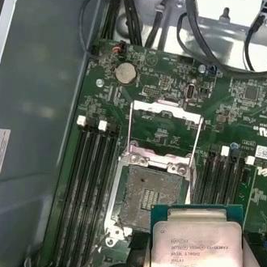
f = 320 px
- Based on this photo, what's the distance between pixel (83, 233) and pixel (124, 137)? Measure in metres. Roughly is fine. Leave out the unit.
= 0.10
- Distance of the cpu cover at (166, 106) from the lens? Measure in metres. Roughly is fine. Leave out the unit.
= 0.31
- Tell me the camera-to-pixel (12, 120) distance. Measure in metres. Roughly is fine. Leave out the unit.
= 0.22
